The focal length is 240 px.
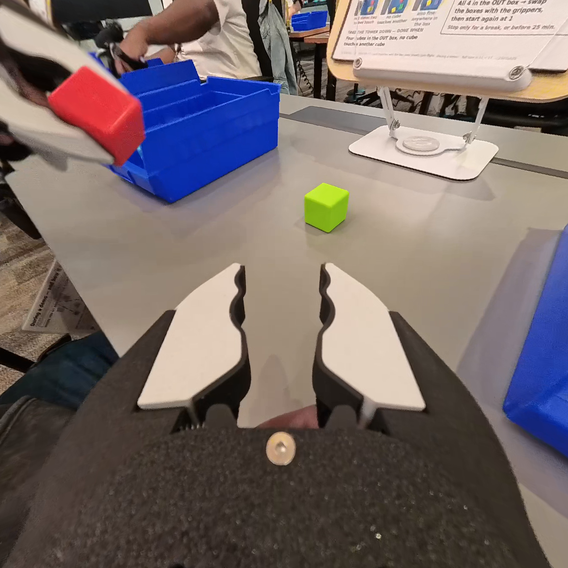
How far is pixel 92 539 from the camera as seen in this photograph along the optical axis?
0.125 ft

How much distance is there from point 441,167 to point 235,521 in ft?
1.647

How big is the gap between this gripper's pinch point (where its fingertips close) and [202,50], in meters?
1.481

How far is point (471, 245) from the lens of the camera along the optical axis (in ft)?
0.912

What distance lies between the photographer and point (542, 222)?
0.295m

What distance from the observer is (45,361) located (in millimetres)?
357

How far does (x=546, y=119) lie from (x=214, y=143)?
179.2 cm

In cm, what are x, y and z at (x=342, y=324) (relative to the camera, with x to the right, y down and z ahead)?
(2.1, 1.4, 8.6)

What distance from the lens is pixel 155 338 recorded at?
0.079 meters

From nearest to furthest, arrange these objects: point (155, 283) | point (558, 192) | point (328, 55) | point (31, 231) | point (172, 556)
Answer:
point (172, 556)
point (155, 283)
point (558, 192)
point (328, 55)
point (31, 231)

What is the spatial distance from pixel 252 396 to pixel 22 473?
25.9cm

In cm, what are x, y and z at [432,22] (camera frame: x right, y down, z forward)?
(18.4, -32.5, 29.6)

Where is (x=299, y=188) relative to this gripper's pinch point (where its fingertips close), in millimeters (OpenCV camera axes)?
(26, -147, 246)

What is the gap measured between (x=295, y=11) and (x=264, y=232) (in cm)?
361.2

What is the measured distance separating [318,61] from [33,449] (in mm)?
3338

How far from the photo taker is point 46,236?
0.347 m

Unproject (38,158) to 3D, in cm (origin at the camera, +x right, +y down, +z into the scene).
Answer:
(-57.7, -29.5, 55.9)

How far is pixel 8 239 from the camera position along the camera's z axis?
160.4 cm

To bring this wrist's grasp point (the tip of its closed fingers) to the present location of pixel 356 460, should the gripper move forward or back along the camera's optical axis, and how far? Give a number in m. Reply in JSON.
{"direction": "back", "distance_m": 0.096}

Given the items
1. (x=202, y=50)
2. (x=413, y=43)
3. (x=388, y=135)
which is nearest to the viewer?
(x=413, y=43)

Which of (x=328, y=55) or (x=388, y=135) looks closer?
(x=328, y=55)

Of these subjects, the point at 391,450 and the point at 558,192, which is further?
the point at 558,192

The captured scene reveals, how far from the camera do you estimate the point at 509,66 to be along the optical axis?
0.260 meters

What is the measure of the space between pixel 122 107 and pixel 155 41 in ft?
3.274

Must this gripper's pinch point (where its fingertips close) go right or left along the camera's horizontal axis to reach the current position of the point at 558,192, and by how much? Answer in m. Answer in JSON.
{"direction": "right", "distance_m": 0.385}

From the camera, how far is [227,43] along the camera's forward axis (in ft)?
3.510

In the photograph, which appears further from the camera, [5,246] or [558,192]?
[5,246]
